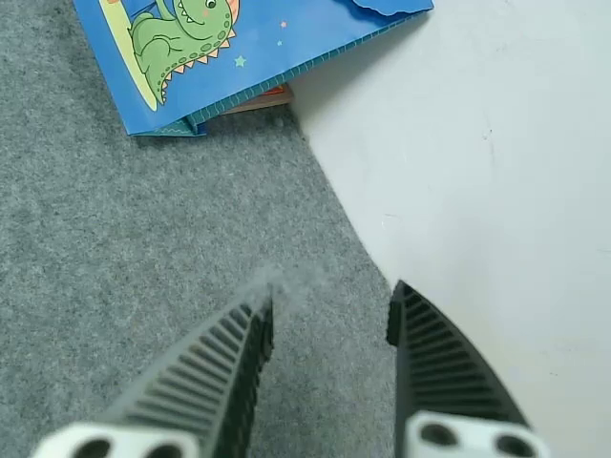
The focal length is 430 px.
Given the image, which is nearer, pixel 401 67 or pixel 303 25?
pixel 303 25

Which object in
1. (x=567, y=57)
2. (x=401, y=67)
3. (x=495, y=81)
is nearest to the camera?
(x=567, y=57)

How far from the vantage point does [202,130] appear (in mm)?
415

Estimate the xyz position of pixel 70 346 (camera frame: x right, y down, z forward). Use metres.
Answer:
(-0.161, 0.080, 0.296)

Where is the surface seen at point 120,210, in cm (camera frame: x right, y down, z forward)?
(-14.8, -1.6, 34.8)

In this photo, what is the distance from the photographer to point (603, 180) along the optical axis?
0.320 m

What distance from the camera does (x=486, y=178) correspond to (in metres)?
0.377

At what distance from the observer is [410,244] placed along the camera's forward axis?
0.452 metres

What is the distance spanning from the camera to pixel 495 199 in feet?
1.240

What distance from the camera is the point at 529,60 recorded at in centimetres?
32.7

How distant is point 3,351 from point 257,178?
253 mm

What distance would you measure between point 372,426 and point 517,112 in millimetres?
309

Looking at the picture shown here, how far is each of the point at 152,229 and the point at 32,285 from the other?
3.70 inches

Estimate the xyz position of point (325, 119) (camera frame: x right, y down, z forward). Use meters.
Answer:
(0.023, -0.121, 0.474)

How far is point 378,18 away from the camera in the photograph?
1.137 feet

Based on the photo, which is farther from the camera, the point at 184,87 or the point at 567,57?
the point at 184,87

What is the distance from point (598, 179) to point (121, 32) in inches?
15.33

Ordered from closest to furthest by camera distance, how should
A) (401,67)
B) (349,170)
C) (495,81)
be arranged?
(495,81) → (401,67) → (349,170)

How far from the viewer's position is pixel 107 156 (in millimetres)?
357

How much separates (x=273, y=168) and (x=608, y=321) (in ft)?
1.078

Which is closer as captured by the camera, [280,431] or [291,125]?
[280,431]

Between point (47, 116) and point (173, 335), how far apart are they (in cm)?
19.9

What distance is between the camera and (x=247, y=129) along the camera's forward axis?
17.75 inches
